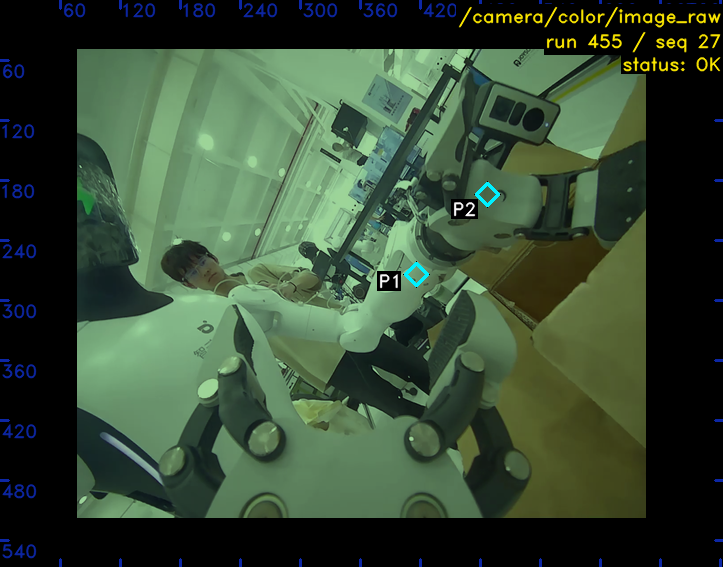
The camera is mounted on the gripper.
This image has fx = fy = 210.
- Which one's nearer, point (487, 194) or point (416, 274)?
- point (487, 194)
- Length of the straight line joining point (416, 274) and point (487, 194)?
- around 6.0 in
